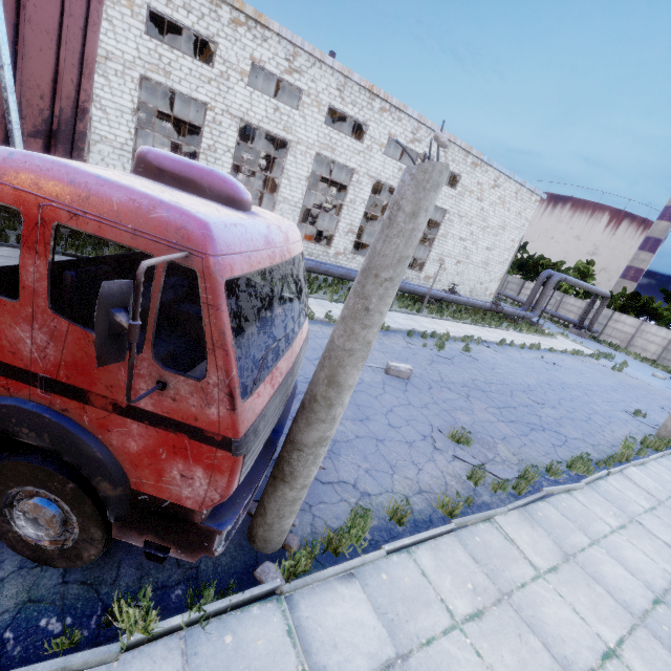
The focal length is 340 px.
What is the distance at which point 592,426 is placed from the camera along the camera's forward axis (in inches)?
473

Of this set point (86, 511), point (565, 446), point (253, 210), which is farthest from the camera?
point (565, 446)

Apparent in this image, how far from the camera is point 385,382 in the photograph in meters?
9.93

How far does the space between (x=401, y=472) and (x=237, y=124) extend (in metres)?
18.5

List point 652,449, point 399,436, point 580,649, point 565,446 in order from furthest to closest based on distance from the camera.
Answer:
point 652,449
point 565,446
point 399,436
point 580,649

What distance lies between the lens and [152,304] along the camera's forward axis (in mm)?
2219

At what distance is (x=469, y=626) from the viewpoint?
409 cm

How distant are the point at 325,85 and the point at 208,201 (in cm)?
2002

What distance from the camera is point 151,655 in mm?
2982

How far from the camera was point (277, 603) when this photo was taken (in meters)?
3.68

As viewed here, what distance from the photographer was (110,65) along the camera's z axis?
1434cm

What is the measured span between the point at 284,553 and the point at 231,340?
3.32 meters

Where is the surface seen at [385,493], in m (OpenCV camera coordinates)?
(0.85, 2.69, 5.73)

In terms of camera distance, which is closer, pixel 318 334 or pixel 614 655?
pixel 614 655

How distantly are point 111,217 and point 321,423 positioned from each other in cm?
259

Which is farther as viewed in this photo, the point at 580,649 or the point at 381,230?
the point at 580,649

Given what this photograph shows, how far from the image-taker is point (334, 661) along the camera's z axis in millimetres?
3316

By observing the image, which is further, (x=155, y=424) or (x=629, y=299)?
(x=629, y=299)

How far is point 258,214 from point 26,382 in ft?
8.19

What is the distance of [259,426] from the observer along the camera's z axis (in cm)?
285

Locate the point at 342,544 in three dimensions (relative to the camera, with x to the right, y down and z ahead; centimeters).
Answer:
(9, 269, 431)

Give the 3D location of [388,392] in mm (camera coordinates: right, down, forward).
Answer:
(1475, 1591, 9344)

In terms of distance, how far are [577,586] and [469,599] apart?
2135 millimetres
